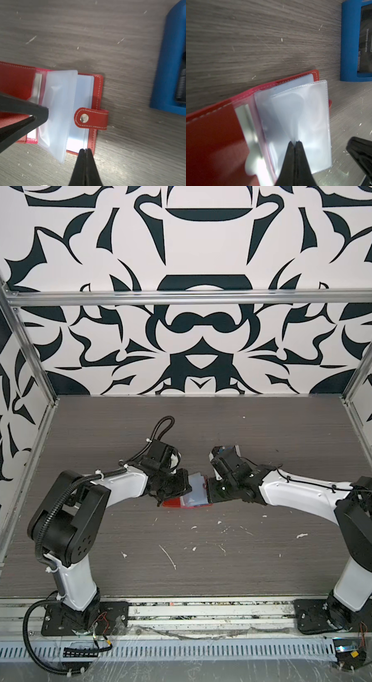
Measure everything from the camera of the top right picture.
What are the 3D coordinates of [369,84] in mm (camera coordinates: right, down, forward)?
(224, -19, 226)

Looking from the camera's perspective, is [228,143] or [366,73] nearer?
[228,143]

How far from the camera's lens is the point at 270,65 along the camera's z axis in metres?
0.095

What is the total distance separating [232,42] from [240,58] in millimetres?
11

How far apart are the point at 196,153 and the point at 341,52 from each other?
0.619ft

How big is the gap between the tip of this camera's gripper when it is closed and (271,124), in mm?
28

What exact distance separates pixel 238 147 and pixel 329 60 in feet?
0.460

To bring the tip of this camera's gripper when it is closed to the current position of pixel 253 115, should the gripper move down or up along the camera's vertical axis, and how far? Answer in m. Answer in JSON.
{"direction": "up", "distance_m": 0.030}

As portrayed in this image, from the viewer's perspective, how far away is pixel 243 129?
0.299 ft

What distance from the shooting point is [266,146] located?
4.12 inches

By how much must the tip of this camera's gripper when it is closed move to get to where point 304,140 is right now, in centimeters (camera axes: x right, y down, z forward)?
(1.3, -0.4, 0.8)

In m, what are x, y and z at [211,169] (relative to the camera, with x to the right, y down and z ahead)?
(-0.047, 0.051, 0.083)

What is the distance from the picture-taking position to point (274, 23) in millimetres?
90

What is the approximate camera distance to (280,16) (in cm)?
9.2

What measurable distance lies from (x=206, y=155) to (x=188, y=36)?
73 millimetres

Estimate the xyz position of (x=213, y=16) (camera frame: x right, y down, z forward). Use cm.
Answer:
(-4.1, -4.6, 7.1)

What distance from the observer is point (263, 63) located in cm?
9.2

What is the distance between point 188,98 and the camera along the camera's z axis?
0.074m

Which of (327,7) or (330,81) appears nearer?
(327,7)

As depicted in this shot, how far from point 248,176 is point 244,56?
9.7 centimetres

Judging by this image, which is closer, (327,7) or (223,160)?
(223,160)

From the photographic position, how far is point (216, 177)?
3.39 inches

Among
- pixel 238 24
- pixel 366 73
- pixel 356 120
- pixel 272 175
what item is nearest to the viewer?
pixel 238 24

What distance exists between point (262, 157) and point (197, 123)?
2.35 inches

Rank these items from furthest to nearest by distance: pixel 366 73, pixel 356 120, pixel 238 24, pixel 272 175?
pixel 356 120
pixel 366 73
pixel 272 175
pixel 238 24

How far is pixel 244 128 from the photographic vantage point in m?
0.091

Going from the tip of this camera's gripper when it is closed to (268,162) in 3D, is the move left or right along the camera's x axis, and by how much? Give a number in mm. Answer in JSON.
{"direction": "left", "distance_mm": 22}
